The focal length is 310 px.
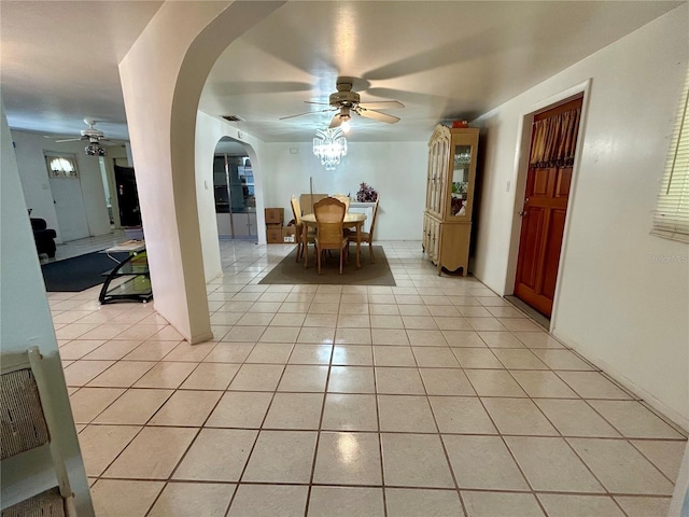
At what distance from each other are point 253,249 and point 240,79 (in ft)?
12.5

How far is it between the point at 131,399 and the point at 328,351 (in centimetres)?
123

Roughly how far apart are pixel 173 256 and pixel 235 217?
5.26m

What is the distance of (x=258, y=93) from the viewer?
302cm

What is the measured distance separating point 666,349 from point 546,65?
82.1 inches

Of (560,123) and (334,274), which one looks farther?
(334,274)

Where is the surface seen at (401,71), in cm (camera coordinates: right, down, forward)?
(45, -150, 249)

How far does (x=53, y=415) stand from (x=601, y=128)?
3.04m

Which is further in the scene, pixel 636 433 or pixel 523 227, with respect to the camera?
pixel 523 227

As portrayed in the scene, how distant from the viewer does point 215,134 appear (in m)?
4.25

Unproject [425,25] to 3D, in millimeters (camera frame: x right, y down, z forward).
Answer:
(462, -1325, 1763)

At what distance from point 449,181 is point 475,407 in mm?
2985

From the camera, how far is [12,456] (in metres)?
0.77

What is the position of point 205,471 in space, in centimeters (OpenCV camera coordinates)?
(-60, 92, 134)

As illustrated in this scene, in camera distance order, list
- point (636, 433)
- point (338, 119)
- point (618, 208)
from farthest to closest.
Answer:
1. point (338, 119)
2. point (618, 208)
3. point (636, 433)

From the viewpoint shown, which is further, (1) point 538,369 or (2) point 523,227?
(2) point 523,227

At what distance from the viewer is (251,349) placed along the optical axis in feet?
7.63

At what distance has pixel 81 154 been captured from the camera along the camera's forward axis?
6941 millimetres

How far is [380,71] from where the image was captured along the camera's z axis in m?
2.48

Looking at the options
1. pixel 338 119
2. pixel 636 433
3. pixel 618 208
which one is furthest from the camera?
pixel 338 119

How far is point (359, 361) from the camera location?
2.16 meters

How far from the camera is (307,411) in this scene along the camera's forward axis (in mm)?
1688

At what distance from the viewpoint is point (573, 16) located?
65.5 inches
